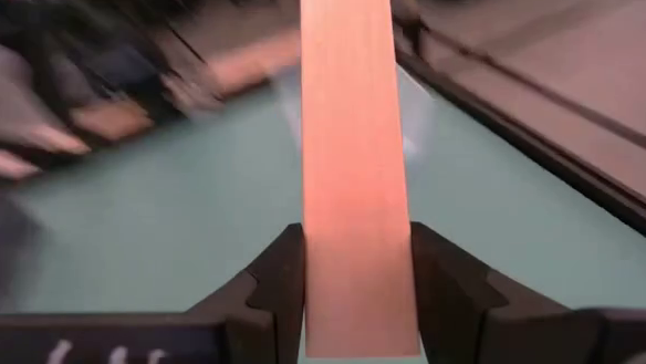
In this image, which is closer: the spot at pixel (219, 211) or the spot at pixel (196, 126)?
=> spot at pixel (219, 211)
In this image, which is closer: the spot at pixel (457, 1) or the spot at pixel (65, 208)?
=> spot at pixel (65, 208)
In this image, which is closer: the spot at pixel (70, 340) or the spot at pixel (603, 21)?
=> spot at pixel (70, 340)
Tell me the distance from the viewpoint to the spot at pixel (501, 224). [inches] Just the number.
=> 13.0
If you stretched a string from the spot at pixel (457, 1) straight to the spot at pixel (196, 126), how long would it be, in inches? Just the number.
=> 107.1
